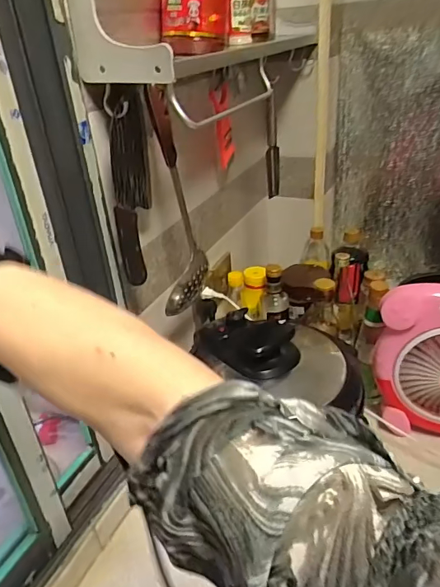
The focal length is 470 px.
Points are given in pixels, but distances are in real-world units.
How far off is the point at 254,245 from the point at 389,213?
1.421ft

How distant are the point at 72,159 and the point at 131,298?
0.23 m

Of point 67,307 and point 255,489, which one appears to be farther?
point 67,307

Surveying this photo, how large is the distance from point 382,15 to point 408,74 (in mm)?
143

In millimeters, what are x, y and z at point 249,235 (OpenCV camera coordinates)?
(73, -144, 1167)

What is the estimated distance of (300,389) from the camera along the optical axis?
0.85 metres

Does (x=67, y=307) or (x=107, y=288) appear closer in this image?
(x=67, y=307)

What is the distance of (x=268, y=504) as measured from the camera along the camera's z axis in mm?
201

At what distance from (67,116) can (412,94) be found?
2.986 feet

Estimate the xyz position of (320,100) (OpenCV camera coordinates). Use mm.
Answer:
(230, -440, 1070)

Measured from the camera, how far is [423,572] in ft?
0.55

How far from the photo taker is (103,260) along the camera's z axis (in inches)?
25.63

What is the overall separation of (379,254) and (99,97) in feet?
3.60

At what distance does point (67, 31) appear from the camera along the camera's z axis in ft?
1.71

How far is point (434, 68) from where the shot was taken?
42.74 inches

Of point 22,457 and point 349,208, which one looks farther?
point 349,208

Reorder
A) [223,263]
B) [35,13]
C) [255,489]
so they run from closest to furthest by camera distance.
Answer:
[255,489] < [35,13] < [223,263]

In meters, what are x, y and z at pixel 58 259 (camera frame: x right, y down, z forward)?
(-0.218, -0.046, 0.635)

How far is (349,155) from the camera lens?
4.184 feet

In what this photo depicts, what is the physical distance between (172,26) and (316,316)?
637mm

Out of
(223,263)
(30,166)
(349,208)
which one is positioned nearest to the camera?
(30,166)

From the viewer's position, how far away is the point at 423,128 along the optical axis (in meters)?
1.18

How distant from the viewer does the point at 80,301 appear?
0.28 m
